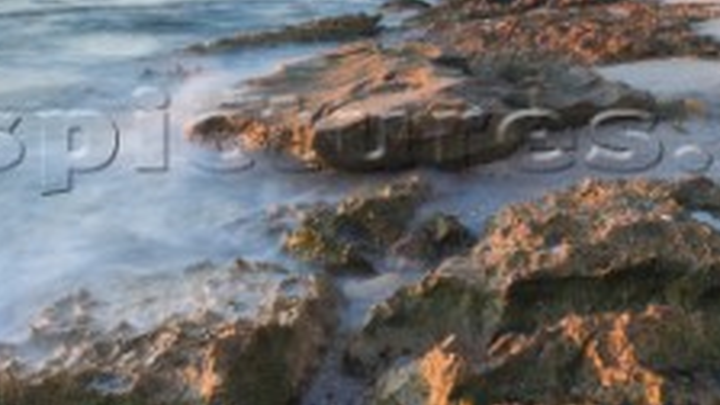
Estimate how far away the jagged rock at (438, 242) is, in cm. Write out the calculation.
Edges: (394, 258), (465, 223)
Real span ≈ 32.0 cm
Apparent span = sqrt((465 - 394)^2 + (258 - 223)^2) = 79 px
Focal length ≈ 880 px
Depth = focal length * real span / apparent span = 880 * 32.0 / 79 = 356.5 cm
